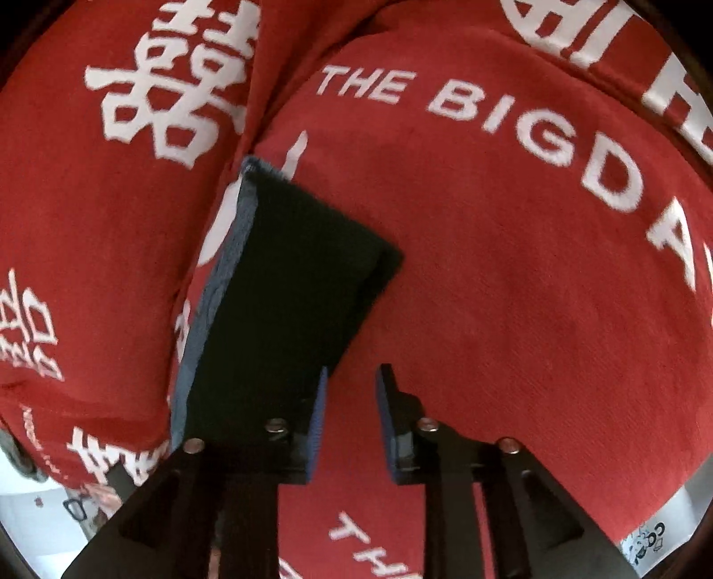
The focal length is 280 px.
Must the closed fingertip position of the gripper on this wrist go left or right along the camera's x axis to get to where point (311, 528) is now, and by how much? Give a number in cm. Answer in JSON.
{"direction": "left", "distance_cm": 3.8}

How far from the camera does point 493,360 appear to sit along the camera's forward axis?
0.112 meters

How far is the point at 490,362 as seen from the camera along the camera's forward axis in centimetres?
11.2

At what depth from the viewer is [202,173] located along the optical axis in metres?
0.235

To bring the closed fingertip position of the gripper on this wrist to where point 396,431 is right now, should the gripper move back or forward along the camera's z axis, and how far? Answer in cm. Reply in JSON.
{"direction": "back", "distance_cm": 5.1}

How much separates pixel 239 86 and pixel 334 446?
32.3cm

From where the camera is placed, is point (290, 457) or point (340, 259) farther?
point (340, 259)

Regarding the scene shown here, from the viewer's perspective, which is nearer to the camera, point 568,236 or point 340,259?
point 568,236

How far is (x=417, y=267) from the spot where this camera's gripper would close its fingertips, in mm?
63

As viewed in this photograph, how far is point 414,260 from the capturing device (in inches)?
5.34

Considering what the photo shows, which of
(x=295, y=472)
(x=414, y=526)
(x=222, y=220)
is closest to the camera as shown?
(x=295, y=472)

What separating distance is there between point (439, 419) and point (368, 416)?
4.3cm

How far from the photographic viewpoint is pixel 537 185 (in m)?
0.098

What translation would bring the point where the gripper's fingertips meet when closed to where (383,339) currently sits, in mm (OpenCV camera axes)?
(16, -17, 16)

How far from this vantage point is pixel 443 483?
5.5cm

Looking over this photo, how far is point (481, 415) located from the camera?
113 mm

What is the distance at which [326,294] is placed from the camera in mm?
163

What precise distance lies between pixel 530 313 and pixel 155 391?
0.587 m

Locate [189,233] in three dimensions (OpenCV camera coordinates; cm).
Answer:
(-18.8, -8.1, 27.1)

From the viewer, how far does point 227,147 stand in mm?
237

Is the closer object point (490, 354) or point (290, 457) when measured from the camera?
point (290, 457)

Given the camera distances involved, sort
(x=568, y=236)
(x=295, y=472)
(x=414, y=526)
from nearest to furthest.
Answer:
(x=295, y=472), (x=568, y=236), (x=414, y=526)

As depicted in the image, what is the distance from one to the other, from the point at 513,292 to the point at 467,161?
0.231 ft

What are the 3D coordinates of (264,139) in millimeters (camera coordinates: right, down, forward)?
(-85, -161, 226)

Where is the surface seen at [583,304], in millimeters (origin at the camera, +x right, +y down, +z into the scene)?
(100, 1, 86)

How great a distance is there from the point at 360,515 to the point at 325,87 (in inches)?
13.50
